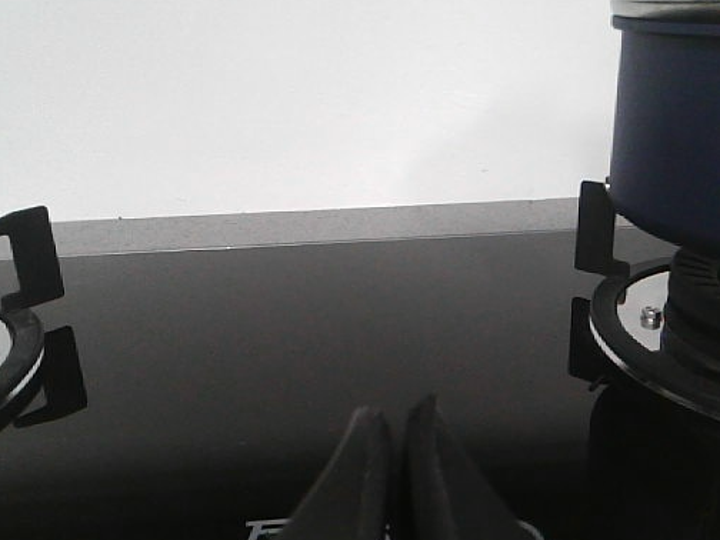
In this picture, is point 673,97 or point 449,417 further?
point 449,417

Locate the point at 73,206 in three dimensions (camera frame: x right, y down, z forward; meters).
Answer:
(-0.220, -0.049, 0.555)

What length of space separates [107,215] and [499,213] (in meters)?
0.303

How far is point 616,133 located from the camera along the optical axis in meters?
0.304

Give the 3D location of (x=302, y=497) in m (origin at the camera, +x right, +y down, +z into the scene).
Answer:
(-0.020, 0.078, 0.243)

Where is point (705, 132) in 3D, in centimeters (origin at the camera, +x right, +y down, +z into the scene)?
(12.4, -5.0, 24.7)

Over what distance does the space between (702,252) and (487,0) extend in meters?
0.318

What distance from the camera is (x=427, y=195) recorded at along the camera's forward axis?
56.5 cm

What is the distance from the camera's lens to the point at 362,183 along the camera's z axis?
1.836 feet

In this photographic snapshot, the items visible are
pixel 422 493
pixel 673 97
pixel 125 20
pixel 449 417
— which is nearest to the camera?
pixel 422 493

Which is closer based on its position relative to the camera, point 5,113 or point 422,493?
point 422,493

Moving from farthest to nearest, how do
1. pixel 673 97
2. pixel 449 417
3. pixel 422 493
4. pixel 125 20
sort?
pixel 125 20 → pixel 449 417 → pixel 673 97 → pixel 422 493

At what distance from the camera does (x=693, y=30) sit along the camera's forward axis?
0.236m

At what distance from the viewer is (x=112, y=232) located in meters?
0.529

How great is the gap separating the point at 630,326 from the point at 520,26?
11.37 inches

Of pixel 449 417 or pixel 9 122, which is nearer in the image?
pixel 449 417

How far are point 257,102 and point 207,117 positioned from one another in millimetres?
39

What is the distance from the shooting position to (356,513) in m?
0.075

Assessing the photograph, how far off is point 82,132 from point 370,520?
1.706 feet

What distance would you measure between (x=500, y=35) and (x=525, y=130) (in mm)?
77

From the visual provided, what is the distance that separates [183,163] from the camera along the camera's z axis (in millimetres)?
546

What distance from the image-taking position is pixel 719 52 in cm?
23.2

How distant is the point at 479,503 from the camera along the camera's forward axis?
7.7 centimetres
